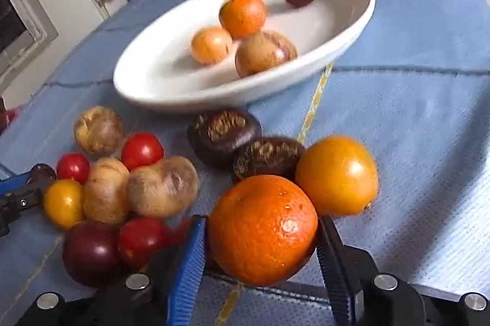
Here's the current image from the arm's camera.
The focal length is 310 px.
Vertical direction of the white plate located at (158, 74) from the big orange located at (262, 225) in the frame: up
Distance to the camera of the big orange located at (262, 225), compared with the white plate located at (158, 74): closer.
Horizontal move in the image needed to bring the big orange located at (262, 225) to the white plate located at (158, 74): left.
